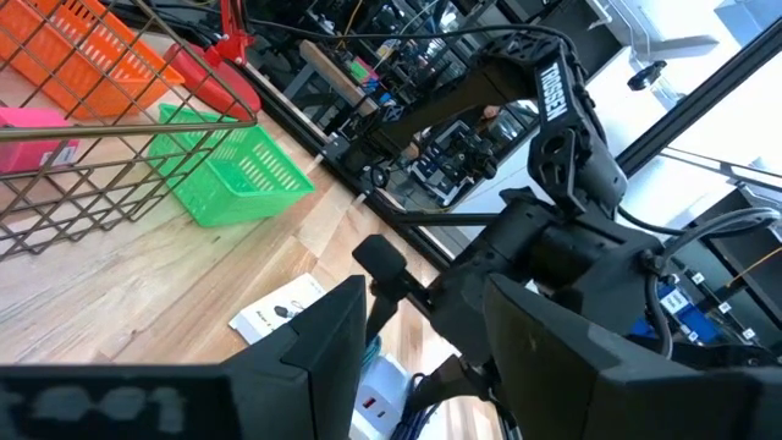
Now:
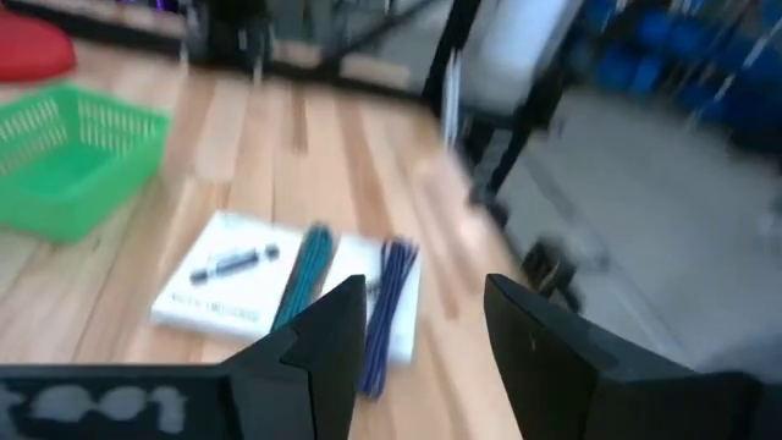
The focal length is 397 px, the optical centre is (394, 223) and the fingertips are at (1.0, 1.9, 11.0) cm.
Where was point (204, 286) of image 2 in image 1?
[282, 318]
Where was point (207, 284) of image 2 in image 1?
[285, 318]
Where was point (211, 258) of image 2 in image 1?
[294, 303]
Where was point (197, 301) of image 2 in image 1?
[273, 327]
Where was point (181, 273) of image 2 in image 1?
[268, 299]
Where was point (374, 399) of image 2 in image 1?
out of view
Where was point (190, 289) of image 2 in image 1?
[272, 315]
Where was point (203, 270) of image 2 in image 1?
[285, 309]
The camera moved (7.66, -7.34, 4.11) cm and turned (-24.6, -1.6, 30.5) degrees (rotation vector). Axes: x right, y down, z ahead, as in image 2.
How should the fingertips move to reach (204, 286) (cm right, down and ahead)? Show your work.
In image 1: (282, 318)
Lens distortion: small
Without the rotation = (282, 318) rotated by (24.6, 1.6, -30.5) degrees = (315, 192)
Parallax in x = 315 - 204 = 111 px
Pixels from centre = 315 - 394 = -79 px
Depth = (focal length · move right - pixels from centre · move ahead) / parallax = (397 · 7.66 - (-79) · 4.11) / 111 = (3041.02 - (-324.69)) / 111 = 3365.71 / 111 = 30.3 cm
Right of the camera = (x - centre x) · depth / focal length = (204 - 394) · 30.3 / 397 = -14.5 cm
Down from the camera = (y - centre y) · depth / focal length = (286 - 223) · 30.3 / 397 = 4.8 cm
From the fingertips = (right, down, depth) - fingertips = (-14.5, 4.8, 30.3) - (1.0, 1.9, 11.0) = (-15.5, 2.9, 19.3) cm
Between the fingers? no
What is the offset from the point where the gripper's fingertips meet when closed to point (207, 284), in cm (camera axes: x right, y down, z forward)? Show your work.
In image 1: (285, 318)
Lens distortion: small
Without the rotation = (285, 318) rotated by (24.6, 1.6, -30.5) degrees = (317, 191)
Parallax in x = 317 - 207 = 110 px
Pixels from centre = 317 - 394 = -77 px
Depth = (focal length · move right - pixels from centre · move ahead) / parallax = (397 · 7.66 - (-77) · 4.11) / 110 = (3041.02 - (-316.47)) / 110 = 3357.49 / 110 = 30.5 cm
Right of the camera = (x - centre x) · depth / focal length = (207 - 394) · 30.5 / 397 = -14.4 cm
Down from the camera = (y - centre y) · depth / focal length = (284 - 223) · 30.5 / 397 = 4.7 cm
From the fingertips = (right, down, depth) - fingertips = (-14.4, 4.7, 30.5) - (1.0, 1.9, 11.0) = (-15.4, 2.8, 19.5) cm
Between the fingers? no
